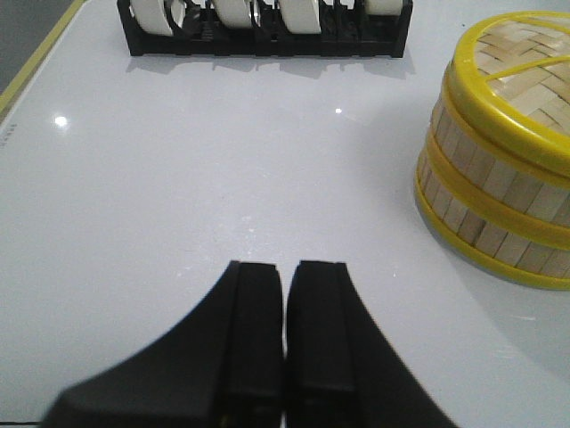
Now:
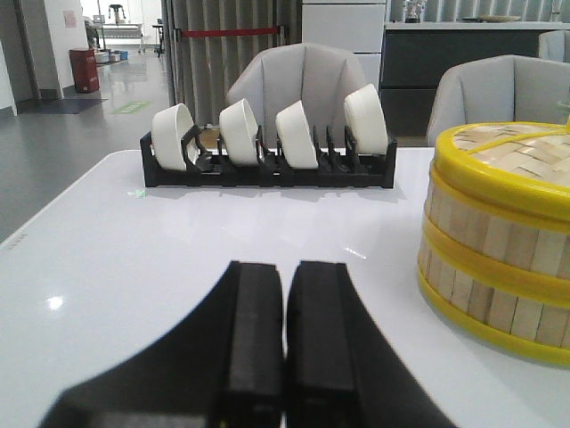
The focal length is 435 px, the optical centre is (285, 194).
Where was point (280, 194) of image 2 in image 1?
[278, 67]
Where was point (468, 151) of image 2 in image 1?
[487, 75]
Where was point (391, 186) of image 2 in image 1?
[401, 55]
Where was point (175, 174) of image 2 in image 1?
[160, 40]
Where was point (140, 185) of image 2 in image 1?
[124, 52]
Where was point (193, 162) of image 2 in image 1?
[180, 25]
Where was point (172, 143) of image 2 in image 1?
[153, 4]
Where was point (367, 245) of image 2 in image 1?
[368, 140]
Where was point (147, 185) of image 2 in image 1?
[132, 54]
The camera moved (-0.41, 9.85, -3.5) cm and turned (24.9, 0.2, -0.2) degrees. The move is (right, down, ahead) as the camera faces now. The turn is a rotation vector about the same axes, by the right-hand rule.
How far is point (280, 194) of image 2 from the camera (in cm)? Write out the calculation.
Match in image 1: (278, 67)
Lens distortion: small
With the camera's turn undone = (278, 67) rotated by (-24.9, -0.2, 0.2) degrees = (277, 260)
Shift in y = 260 - 194 = 66 px
Pixels from centre = 260 - 194 = 66 px
Depth = (focal length × move down - pixels from centre × move ahead) / shift = (435 × 9.85 - 66 × (-3.5)) / 66 = (4284.75 - (-231)) / 66 = 4515.75 / 66 = 68.4 cm
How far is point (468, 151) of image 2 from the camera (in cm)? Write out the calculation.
Match in image 1: (487, 75)
Lens distortion: small
With the camera's turn undone = (487, 75) rotated by (-24.9, -0.2, 0.2) degrees = (481, 268)
Shift in y = 268 - 151 = 117 px
Pixels from centre = 268 - 194 = 74 px
Depth = (focal length × move down - pixels from centre × move ahead) / shift = (435 × 9.85 - 74 × (-3.5)) / 117 = (4284.75 - (-259)) / 117 = 4543.75 / 117 = 38.8 cm
